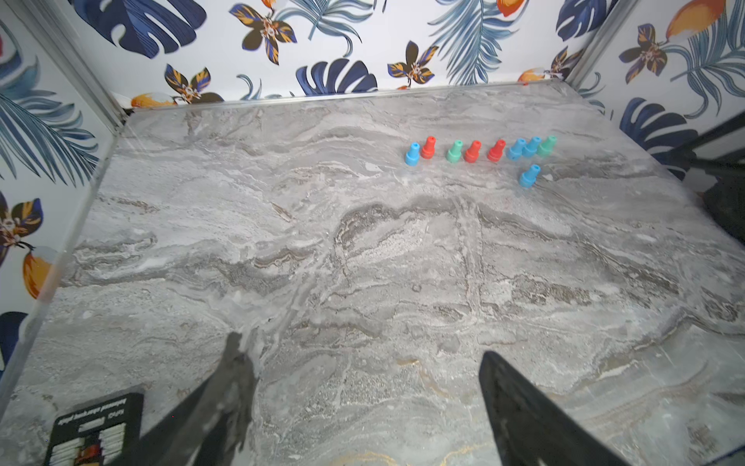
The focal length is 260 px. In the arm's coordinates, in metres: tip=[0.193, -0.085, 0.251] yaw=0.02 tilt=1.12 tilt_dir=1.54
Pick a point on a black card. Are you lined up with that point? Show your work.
Black card: at (97, 428)
Going straight down, the gripper lands at: (347, 409)
Error right in the image ≈ -0.240 m
Error up in the image ≈ -0.014 m
Image right, in the arm's axes = (cos(yaw), sin(yaw)) = (cos(0.02), sin(0.02)) = (1.000, 0.020)
Image up, in the arm's axes = (-sin(yaw), cos(yaw)) = (-0.020, 1.000)
Move = error right × image right + error up × image up = -0.240 × (1.000, 0.020) + (-0.014) × (-0.020, 1.000) = (-0.240, -0.019) m
Goal = tip + move = (0.193, -0.085) + (-0.240, -0.019) = (-0.047, -0.104) m
Length of the move = √((-0.240)² + (-0.019)²) = 0.241 m
Lined up (within 0.02 m)? 0.241 ≥ 0.02, so no
